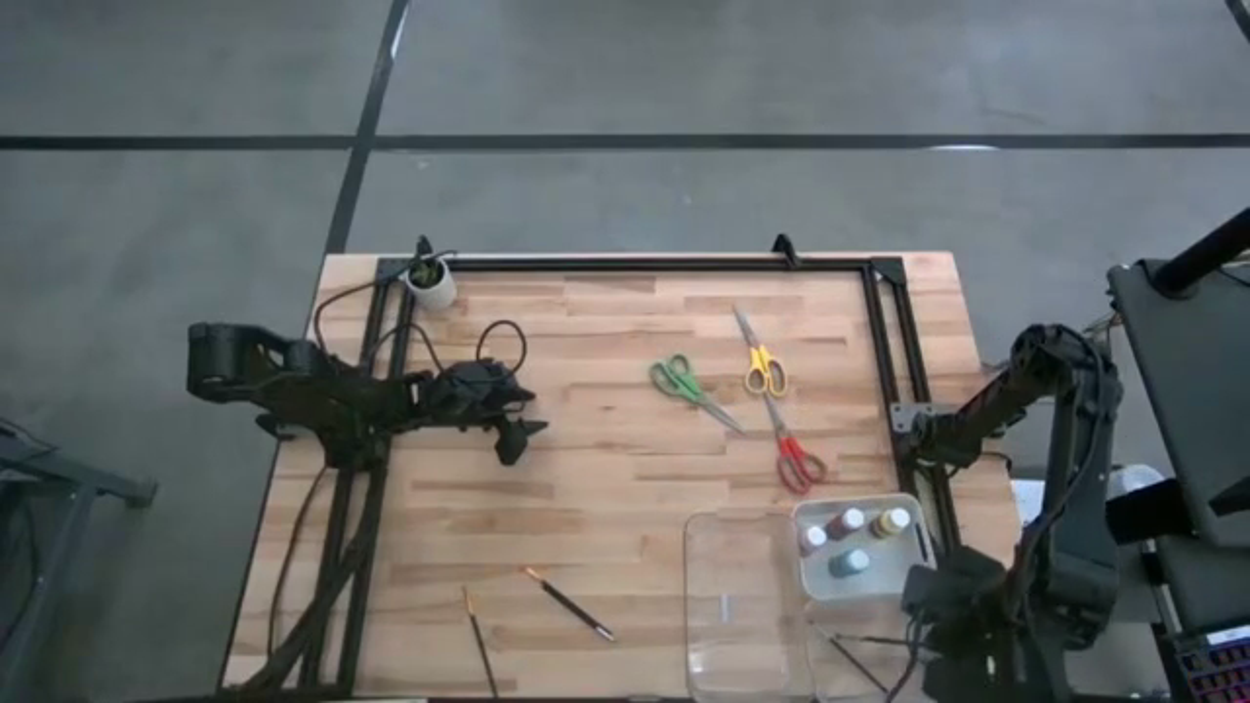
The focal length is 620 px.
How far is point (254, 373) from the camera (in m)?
0.717
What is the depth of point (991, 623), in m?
0.623
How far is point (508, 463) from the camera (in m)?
0.975
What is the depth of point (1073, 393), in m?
0.602
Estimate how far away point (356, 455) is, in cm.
93.4
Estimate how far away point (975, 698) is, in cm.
62.9
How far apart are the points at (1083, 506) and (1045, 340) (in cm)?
19.0
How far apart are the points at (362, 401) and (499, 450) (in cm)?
22.8
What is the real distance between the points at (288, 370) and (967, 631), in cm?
80.5
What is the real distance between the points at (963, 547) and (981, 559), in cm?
2.1
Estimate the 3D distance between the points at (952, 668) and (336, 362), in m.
0.781
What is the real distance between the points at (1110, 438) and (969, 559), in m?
0.221
